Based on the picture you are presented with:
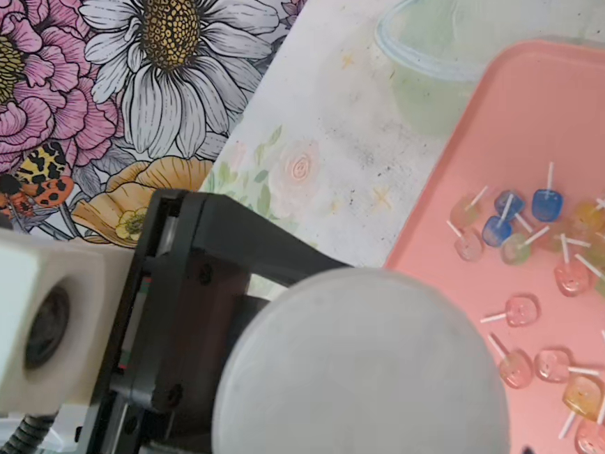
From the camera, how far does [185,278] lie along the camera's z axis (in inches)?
6.17

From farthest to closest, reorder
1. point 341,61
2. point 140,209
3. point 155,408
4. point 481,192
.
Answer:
point 140,209 > point 341,61 > point 481,192 > point 155,408

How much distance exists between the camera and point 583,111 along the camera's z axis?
34.8 cm

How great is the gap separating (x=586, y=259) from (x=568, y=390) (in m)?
0.086

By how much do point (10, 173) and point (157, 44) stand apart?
9.77 inches

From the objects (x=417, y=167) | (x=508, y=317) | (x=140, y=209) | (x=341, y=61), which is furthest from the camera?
(x=140, y=209)

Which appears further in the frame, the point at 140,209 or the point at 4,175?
the point at 140,209

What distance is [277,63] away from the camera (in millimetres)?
679

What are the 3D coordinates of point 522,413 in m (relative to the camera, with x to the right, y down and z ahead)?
(0.159, 0.125, 0.327)

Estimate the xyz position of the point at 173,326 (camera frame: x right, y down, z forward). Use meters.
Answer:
(-0.040, 0.029, 0.153)

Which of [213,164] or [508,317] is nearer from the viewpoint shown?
[508,317]

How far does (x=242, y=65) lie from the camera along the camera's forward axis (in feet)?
2.329

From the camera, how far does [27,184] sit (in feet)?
2.163

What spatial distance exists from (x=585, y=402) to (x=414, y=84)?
0.318m

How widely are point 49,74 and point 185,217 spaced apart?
0.547m

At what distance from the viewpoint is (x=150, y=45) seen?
640mm

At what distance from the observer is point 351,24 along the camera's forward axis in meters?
0.586

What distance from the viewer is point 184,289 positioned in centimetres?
15.6

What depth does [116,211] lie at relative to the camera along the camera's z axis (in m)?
0.738

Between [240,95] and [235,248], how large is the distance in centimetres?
61.2

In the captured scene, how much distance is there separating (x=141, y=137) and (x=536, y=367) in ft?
1.926

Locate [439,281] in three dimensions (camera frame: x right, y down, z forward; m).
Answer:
(0.121, 0.045, 0.402)

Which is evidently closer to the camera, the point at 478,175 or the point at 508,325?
the point at 508,325
